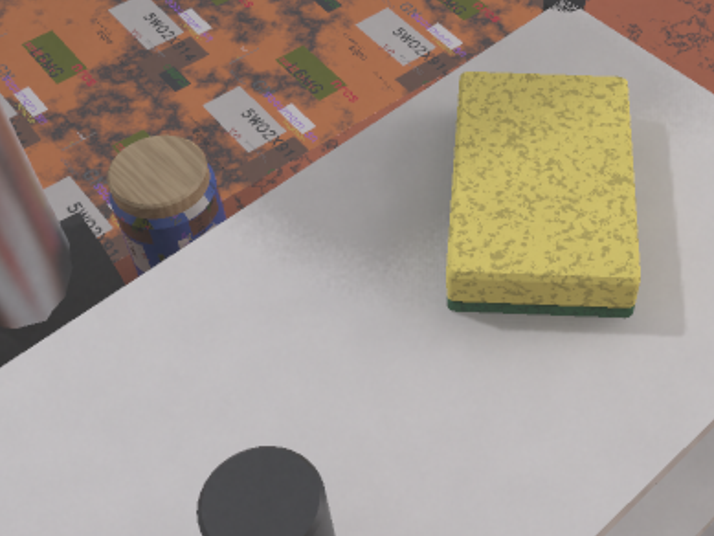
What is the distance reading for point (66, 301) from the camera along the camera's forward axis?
0.664m

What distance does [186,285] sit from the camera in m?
0.441

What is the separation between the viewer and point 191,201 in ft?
2.468

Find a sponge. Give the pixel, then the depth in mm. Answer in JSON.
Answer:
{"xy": [542, 197], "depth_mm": 423}

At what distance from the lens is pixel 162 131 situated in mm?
2063

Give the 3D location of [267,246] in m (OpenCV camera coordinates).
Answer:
(-0.036, -0.009, 0.449)

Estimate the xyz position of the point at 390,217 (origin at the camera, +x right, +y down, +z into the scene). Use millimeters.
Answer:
(14, -21, 454)

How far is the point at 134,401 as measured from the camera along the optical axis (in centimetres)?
41.0

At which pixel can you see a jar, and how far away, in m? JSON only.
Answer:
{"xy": [162, 197], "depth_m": 0.745}

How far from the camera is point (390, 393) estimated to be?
15.88 inches

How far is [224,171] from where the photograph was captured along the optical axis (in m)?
1.991

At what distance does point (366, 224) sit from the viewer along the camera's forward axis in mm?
453
